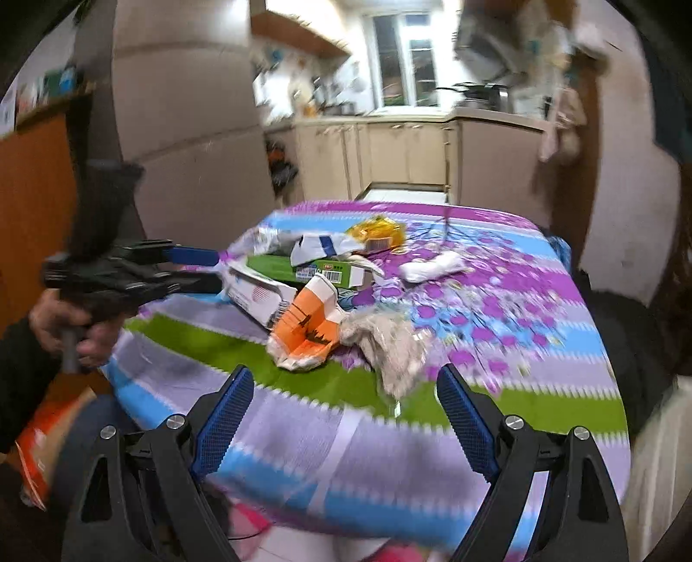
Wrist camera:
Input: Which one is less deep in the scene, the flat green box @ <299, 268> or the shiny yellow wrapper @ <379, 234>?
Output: Comparing how far the flat green box @ <299, 268> and the shiny yellow wrapper @ <379, 234> are from the camera, the nearer is the flat green box.
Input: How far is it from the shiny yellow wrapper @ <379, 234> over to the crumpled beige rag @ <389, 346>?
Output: The distance from the shiny yellow wrapper @ <379, 234> to the crumpled beige rag @ <389, 346> is 21.1 cm.
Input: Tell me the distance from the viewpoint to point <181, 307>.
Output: The image puts point <181, 307> at a depth of 33.1 cm.
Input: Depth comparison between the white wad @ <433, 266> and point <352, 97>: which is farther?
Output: Of the pair the white wad @ <433, 266> and point <352, 97>, the one farther out is point <352, 97>.
